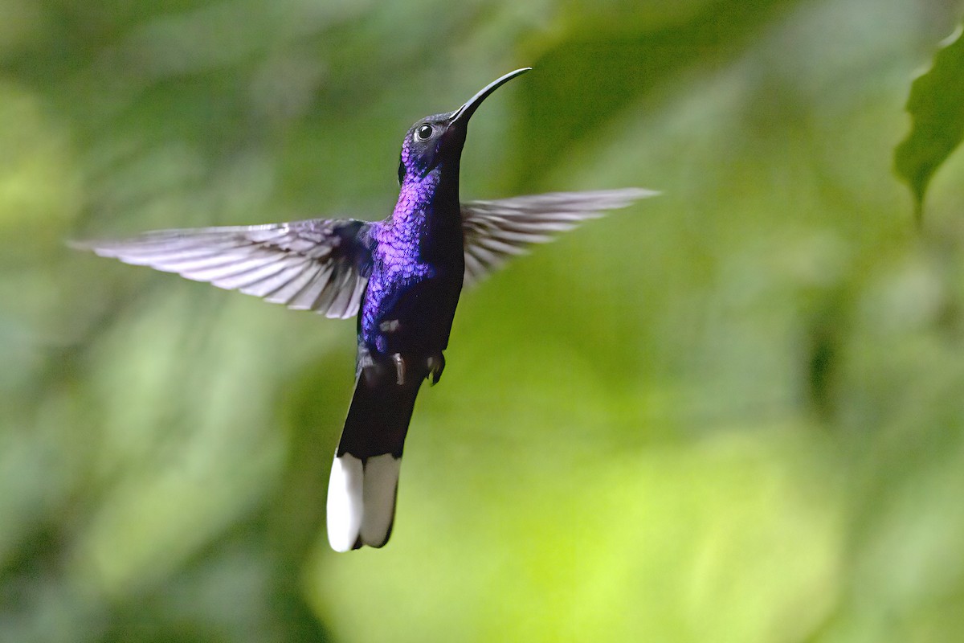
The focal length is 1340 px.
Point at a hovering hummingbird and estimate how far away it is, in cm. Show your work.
Pixel: (377, 289)
Edges: (329, 540), (527, 67)
Span in the image = √((527 - 329)² + (540 - 67)²) = 513 px
Actual span ≈ 14.0 cm
Distance = focal length · actual span / span in the image = 1340 · 14.0 / 513 = 36.6 cm
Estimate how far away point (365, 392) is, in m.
0.379
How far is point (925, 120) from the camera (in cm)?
34.8
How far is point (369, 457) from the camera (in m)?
0.392
